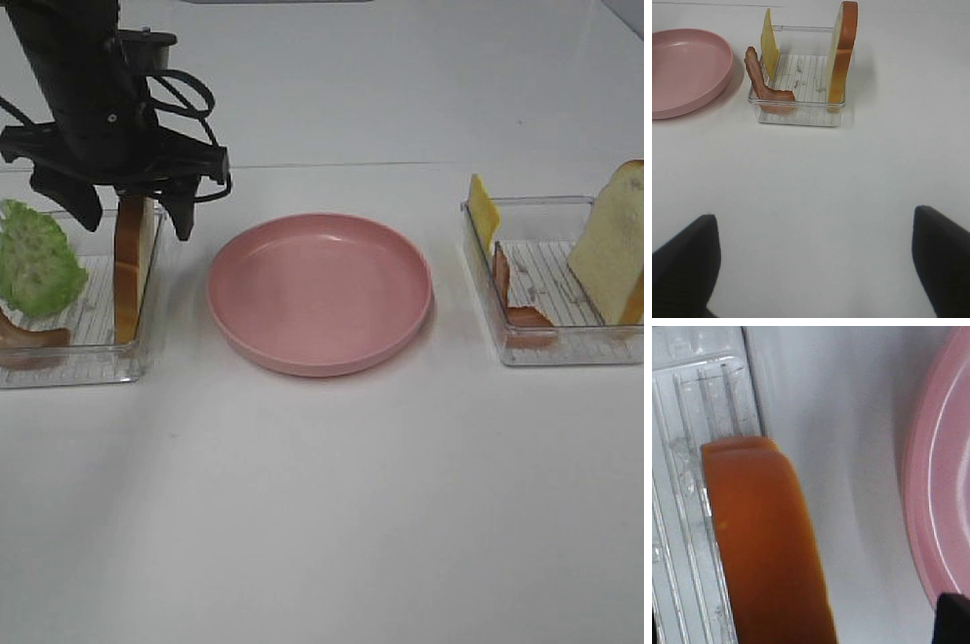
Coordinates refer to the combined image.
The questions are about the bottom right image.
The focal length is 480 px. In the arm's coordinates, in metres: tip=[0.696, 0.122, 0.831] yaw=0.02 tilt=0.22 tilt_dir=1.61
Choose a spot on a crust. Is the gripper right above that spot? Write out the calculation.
Crust: at (775, 583)
Where the gripper would land: (792, 630)
Gap right in the image ≈ -0.005 m
Gap up in the image ≈ 0.022 m
Image right, in the arm's axes = (cos(yaw), sin(yaw)) = (cos(0.02), sin(0.02)) = (1.000, 0.020)
Image up, in the arm's axes = (-sin(yaw), cos(yaw)) = (-0.020, 1.000)
Move = gap right * image right + gap up * image up = -0.005 * (1.000, 0.020) + 0.022 * (-0.020, 1.000) = (-0.005, 0.022) m
Target = tip + move = (0.696, 0.122) + (-0.005, 0.022) = (0.691, 0.144) m
Distance to move = sqrt((-0.005)^2 + 0.022^2) = 0.023 m
Lined up (within 0.02 m)? 0.023 >= 0.02, so no
